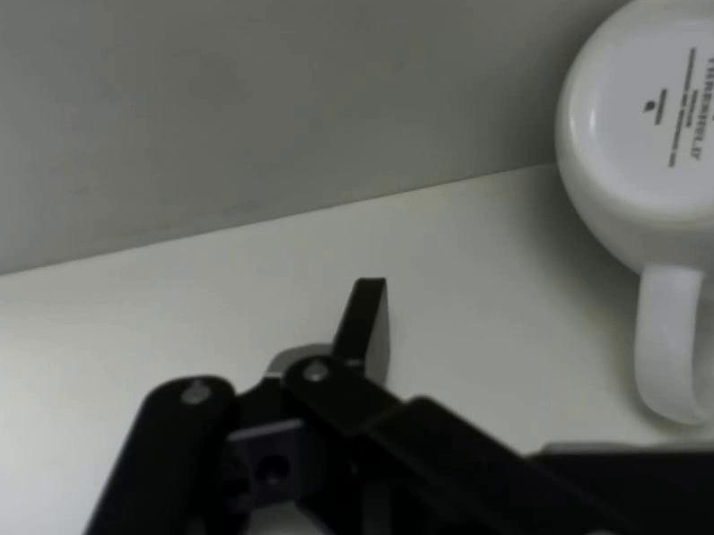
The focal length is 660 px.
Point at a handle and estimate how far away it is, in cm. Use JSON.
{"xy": [686, 358], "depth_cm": 17.6}
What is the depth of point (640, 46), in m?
0.18
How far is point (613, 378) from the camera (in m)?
0.20
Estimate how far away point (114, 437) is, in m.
0.12
